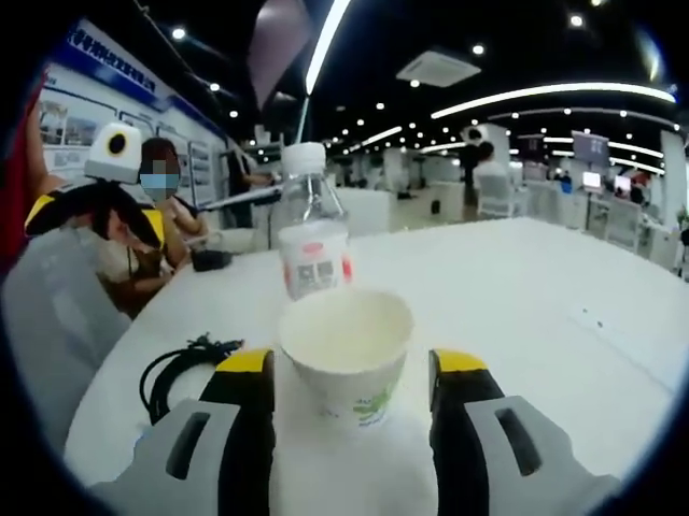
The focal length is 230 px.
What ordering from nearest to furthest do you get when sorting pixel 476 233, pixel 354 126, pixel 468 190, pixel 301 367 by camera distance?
pixel 301 367 → pixel 476 233 → pixel 468 190 → pixel 354 126

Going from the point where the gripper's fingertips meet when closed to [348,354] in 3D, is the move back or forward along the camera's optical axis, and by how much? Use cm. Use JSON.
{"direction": "back", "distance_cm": 3.3}

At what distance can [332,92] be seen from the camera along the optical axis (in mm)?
3440

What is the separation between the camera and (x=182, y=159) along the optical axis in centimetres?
244.4

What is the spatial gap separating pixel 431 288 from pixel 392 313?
0.200 metres

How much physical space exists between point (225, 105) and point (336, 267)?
4.567 meters

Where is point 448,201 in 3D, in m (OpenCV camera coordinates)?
(1.894, -1.007, 4.008)

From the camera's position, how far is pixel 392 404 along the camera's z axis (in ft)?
0.447

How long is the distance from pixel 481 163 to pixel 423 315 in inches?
110.00

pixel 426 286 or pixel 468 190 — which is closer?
pixel 426 286

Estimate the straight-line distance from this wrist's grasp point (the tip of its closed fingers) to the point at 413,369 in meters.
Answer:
0.071

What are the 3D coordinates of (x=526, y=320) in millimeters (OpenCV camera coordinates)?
(200, 75, 192)

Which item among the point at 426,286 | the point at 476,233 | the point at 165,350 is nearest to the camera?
the point at 165,350

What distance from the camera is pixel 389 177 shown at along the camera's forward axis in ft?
15.279

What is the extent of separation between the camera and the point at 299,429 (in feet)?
0.390

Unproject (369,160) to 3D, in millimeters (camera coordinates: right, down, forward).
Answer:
(433, -1974, 4533)

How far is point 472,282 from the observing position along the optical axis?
0.299 meters

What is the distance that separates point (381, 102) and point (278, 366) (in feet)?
16.114

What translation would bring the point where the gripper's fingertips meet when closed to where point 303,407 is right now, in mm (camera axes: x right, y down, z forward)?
(-45, 58, 10)

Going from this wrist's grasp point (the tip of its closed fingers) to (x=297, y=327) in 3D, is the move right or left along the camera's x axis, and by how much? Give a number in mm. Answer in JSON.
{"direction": "left", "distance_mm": 38}

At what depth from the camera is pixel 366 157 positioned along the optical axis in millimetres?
4506

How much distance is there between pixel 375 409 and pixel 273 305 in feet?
0.695

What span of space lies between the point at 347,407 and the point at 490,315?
0.200 meters

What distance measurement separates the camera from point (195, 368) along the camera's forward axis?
0.165 m

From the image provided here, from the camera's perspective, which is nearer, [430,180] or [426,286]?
[426,286]

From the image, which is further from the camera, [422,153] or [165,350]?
[422,153]

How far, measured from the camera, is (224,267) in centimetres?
43.3
